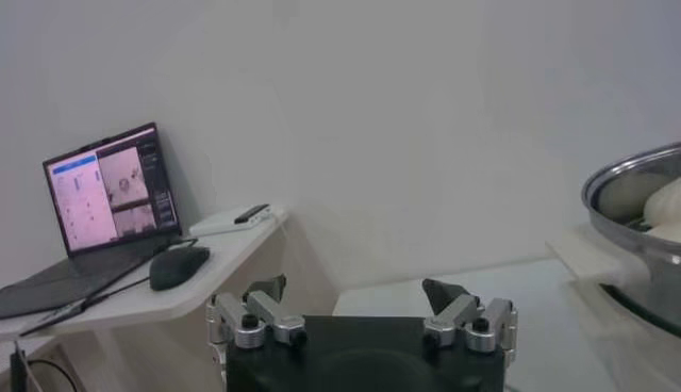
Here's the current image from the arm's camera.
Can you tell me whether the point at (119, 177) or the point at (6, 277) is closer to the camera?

The point at (119, 177) sits closer.

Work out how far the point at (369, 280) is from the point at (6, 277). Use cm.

Somewhere around 105.6cm.

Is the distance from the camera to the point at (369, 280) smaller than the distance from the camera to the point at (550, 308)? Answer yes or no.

No.

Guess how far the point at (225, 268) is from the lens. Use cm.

It's roughly 50.7cm from the lens.

